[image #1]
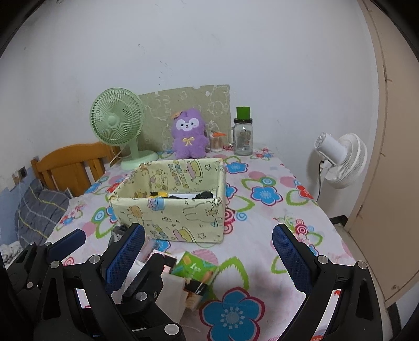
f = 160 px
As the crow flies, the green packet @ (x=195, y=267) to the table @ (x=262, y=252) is 11.8 cm.
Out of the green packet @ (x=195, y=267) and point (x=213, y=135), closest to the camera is the green packet @ (x=195, y=267).
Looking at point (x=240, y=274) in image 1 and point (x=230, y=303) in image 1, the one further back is point (x=240, y=274) in image 1.
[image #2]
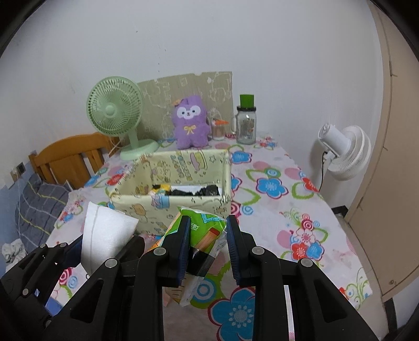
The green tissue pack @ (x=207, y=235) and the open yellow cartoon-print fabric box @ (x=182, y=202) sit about 11.1 cm from each other.
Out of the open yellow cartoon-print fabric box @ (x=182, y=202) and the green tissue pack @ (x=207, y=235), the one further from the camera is the open yellow cartoon-print fabric box.
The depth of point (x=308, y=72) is 51.5 cm.
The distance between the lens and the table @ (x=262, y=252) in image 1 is 23.9 cm.
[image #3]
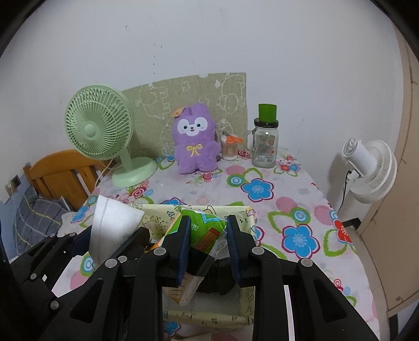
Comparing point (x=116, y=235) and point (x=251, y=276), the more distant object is point (x=116, y=235).
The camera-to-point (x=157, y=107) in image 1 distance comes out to 64.2 cm.
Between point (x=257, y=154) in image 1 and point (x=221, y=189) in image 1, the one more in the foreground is point (x=221, y=189) in image 1.
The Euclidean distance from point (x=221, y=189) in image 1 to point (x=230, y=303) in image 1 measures 16.9 cm.
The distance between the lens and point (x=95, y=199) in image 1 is 40.3 cm.
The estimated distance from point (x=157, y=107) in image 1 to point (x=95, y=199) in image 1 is 46.5 cm.
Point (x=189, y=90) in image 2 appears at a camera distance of 59.2 cm.
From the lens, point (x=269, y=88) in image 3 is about 45.4 cm away.
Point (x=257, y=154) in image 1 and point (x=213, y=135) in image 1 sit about 18.7 cm from each other.
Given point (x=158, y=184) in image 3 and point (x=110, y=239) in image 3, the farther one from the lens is point (x=158, y=184) in image 3.
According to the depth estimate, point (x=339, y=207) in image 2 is 102.3 cm from the camera.
